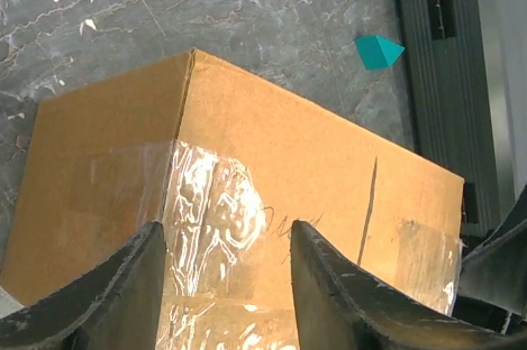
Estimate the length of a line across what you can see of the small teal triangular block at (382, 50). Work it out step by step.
Actual span ≈ 4.1 cm
Endpoints: (360, 55), (403, 46)
Span in the image = sqrt((403 - 360)^2 + (55 - 46)^2) = 44 px
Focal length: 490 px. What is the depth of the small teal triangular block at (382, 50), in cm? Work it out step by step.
Distance from the camera = focal length * actual span / span in the image = 490 * 4.1 / 44 = 45.7 cm
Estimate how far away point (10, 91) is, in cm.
27.4
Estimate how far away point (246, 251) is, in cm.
18.4
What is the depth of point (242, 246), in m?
0.182
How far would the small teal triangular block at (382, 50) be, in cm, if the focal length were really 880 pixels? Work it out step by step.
Distance from the camera = focal length * actual span / span in the image = 880 * 4.1 / 44 = 82.0 cm
